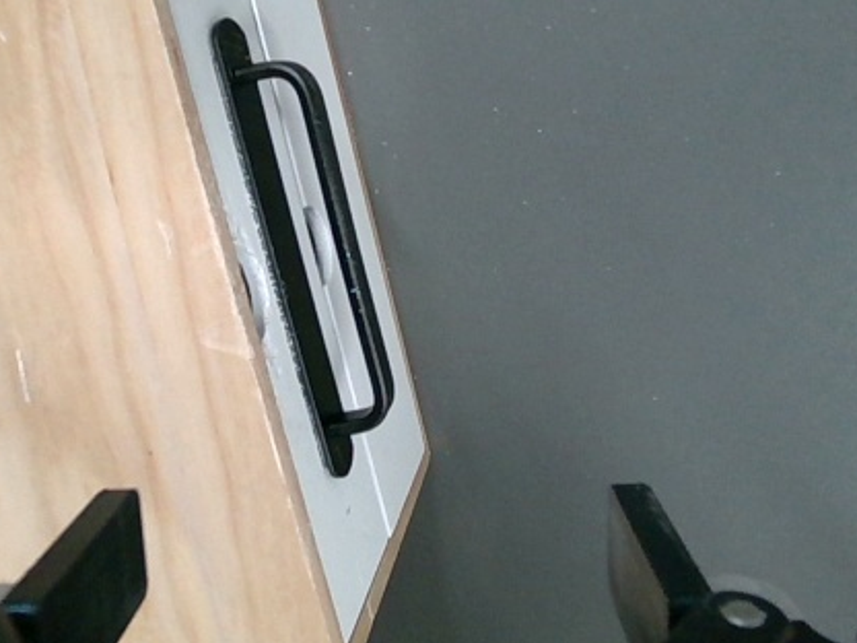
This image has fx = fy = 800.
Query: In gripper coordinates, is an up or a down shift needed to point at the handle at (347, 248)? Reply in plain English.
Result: For pointing at the handle at (347, 248), the required vertical shift in the gripper's own frame is up.
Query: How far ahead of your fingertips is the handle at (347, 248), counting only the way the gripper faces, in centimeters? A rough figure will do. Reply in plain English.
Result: The axial distance from the jaws to the handle at (347, 248) is 19cm.
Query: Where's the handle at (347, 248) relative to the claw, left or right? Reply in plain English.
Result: The lateral correction needed for the handle at (347, 248) is to the left.
